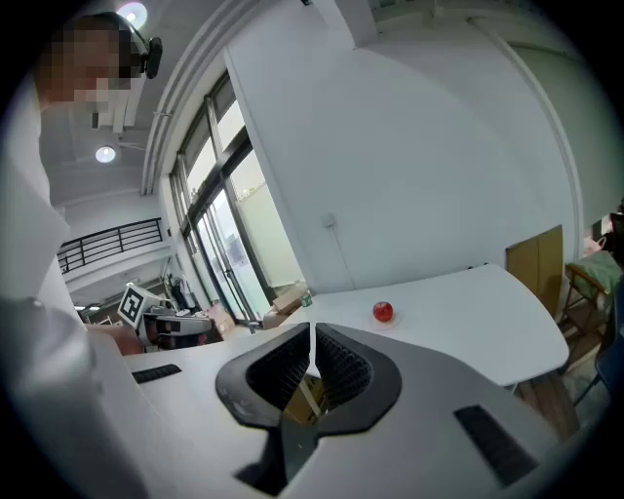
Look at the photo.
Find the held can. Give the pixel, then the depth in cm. held can not visible
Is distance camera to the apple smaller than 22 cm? nope
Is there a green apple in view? nope
